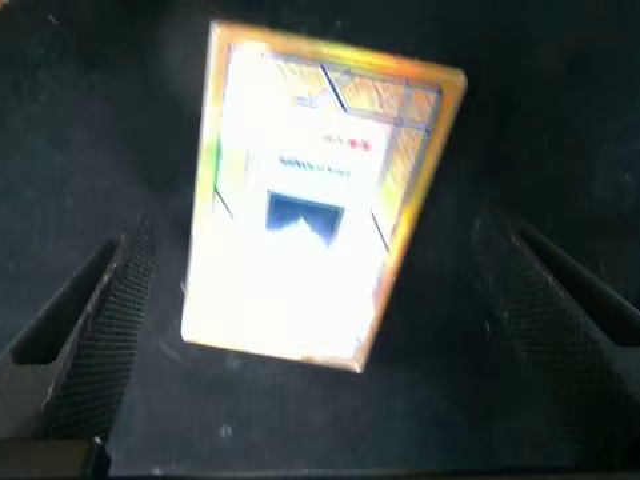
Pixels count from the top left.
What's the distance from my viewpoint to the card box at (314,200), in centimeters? The card box at (314,200) sits 11.6 centimeters from the camera.
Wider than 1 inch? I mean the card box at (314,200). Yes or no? yes
